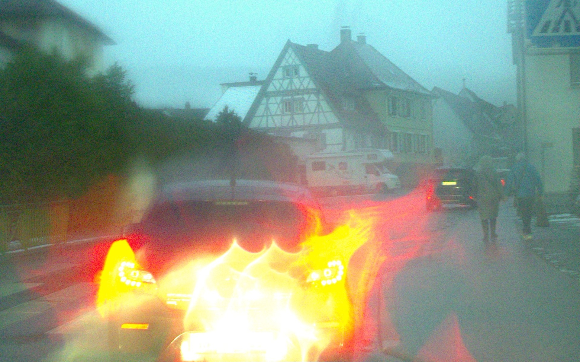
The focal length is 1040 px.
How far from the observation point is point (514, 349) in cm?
856

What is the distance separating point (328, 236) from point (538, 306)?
5236 millimetres

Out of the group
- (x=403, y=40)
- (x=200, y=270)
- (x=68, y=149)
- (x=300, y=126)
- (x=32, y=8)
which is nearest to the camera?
(x=200, y=270)

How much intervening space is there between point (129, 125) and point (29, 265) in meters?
10.2

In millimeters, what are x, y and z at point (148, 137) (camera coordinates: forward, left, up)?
(28909, 3902, 1109)

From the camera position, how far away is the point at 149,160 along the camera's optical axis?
29227 mm

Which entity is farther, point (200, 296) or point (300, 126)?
point (300, 126)

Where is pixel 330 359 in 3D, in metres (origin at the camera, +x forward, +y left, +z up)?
(6.22, -0.25, -1.09)

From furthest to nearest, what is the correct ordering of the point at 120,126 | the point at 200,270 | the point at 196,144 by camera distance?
the point at 196,144, the point at 120,126, the point at 200,270

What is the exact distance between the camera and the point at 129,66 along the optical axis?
2772 centimetres

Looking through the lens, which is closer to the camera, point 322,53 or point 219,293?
point 219,293

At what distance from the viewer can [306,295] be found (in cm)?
631

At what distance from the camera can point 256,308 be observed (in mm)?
6241

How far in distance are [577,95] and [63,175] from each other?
1705cm

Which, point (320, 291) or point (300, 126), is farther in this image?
point (300, 126)

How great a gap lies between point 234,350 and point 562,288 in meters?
7.28

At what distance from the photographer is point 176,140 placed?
102 ft

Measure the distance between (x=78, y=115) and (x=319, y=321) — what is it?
20.6m

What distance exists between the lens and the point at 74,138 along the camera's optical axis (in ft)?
84.0

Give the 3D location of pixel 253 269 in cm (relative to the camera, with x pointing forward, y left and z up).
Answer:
(628, 21, -56)

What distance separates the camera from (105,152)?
86.0ft

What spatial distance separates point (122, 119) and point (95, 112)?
887 millimetres

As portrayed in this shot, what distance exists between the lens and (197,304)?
246 inches
